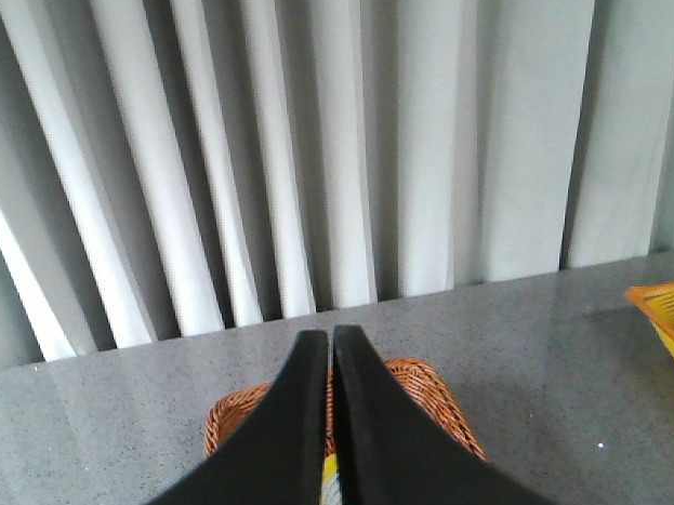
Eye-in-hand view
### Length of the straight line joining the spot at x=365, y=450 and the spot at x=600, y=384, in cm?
64.7

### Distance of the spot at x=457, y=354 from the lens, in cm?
70.2

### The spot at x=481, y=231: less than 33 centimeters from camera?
no

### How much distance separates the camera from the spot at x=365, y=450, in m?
0.072

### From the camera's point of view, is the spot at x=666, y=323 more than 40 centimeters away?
yes

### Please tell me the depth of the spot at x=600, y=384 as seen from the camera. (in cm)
62.8

